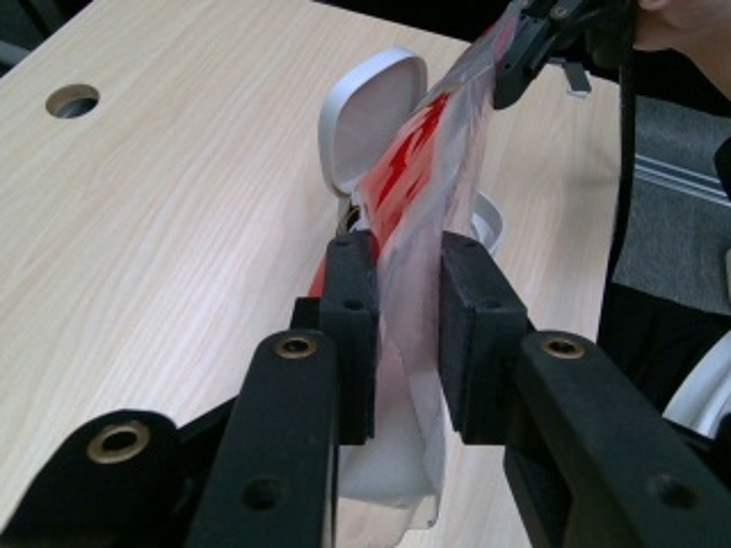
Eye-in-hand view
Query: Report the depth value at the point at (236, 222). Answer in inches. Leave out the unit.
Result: 16.2
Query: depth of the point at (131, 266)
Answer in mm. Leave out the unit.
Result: 387
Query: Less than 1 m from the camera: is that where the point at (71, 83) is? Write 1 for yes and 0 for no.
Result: 1
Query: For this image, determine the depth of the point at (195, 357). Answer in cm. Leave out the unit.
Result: 35.2
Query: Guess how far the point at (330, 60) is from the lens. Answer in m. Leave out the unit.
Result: 0.524
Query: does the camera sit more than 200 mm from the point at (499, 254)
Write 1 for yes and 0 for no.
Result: 1
